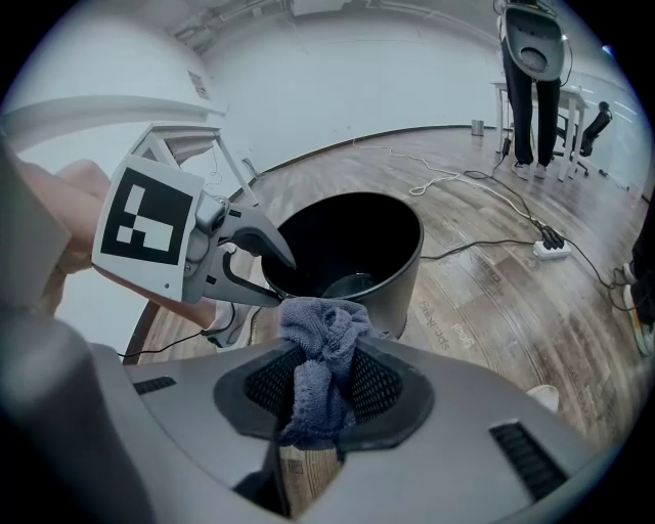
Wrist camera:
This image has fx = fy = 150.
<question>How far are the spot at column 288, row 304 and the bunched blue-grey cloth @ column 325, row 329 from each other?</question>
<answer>Around 3.0cm</answer>
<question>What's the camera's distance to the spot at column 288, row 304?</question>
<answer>Around 10.2cm</answer>
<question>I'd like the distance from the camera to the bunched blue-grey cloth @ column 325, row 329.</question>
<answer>Around 9.6cm</answer>
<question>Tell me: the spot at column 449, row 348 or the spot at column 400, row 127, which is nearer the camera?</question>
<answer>The spot at column 449, row 348</answer>
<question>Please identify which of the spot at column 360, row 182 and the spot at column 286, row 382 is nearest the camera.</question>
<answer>The spot at column 286, row 382</answer>
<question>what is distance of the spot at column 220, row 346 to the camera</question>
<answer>Around 31.7cm</answer>
